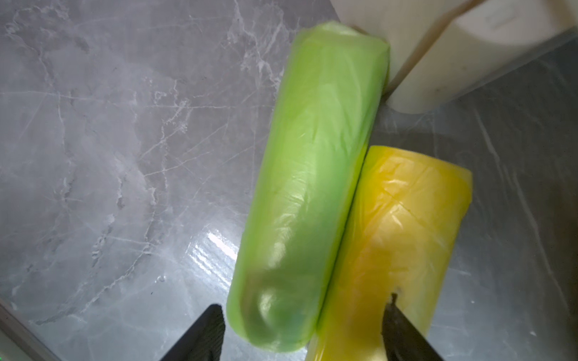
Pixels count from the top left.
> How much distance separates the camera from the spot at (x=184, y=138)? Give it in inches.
6.3 inches.
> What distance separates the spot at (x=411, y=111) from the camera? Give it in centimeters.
The depth is 13.7 centimeters.
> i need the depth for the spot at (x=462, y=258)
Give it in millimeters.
Close to 136 millimeters.
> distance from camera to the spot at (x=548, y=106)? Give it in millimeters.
Close to 130 millimeters.
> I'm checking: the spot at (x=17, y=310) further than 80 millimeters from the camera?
Yes.
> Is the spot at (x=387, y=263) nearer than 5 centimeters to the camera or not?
No.
